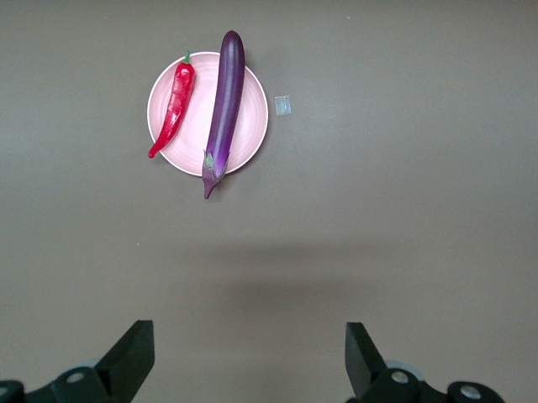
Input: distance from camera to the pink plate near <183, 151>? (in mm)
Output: 551
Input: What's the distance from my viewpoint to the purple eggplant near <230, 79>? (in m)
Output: 0.483
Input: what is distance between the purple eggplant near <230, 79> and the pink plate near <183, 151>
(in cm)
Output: 14.7
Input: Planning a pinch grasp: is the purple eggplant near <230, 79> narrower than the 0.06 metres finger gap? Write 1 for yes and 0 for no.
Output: 1
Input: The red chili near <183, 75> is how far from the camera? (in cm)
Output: 51.4
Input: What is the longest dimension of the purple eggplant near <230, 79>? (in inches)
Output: 9.3
